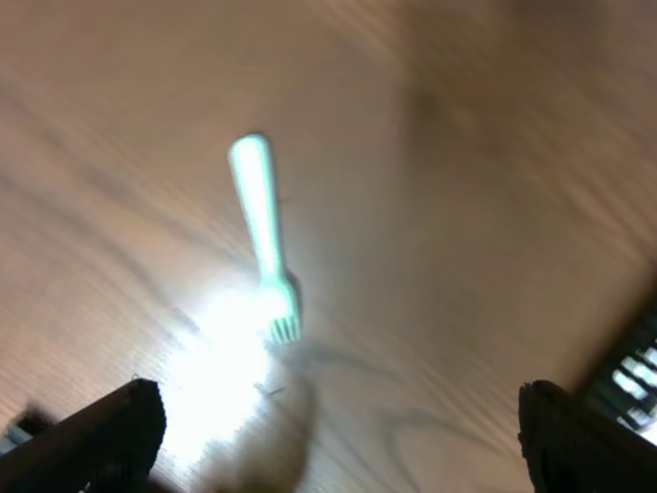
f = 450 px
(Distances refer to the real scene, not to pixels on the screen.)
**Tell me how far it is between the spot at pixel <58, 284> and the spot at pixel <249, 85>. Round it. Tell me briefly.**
About 22 cm.

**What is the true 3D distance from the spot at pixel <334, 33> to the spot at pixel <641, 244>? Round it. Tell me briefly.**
They're about 28 cm apart.

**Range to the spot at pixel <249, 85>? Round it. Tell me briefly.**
33 cm.

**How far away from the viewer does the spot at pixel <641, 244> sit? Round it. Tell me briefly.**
Approximately 33 cm.

